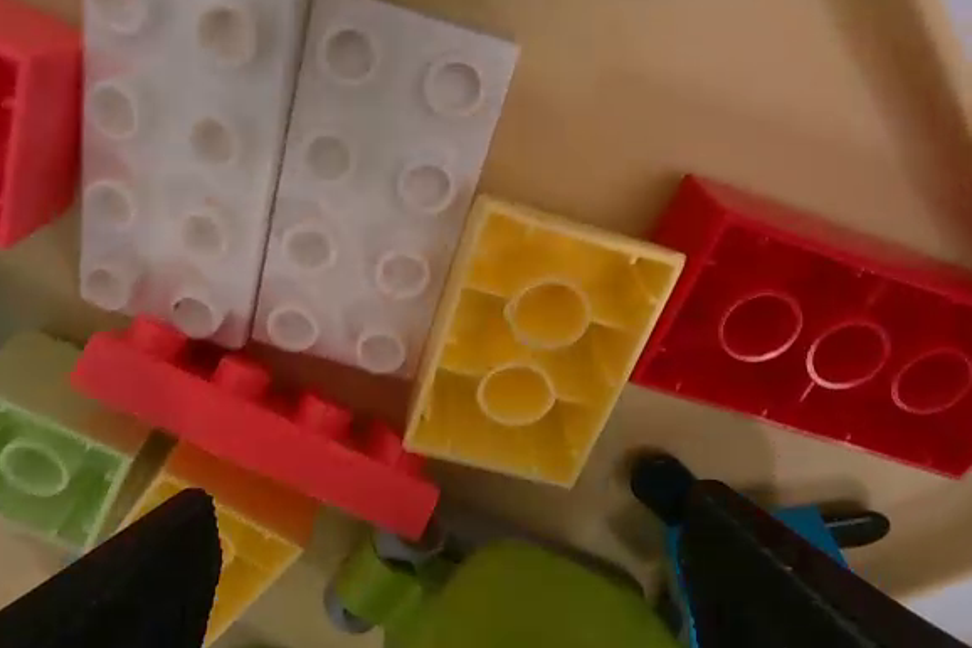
- Given that the white brick at (x=385, y=187) won't move, must the red brick at (x=831, y=330) go left or right to reach it?
= left
- For the red brick at (x=831, y=330) to reach the white brick at (x=385, y=187), which vertical direction in the image does it need to move?
= up
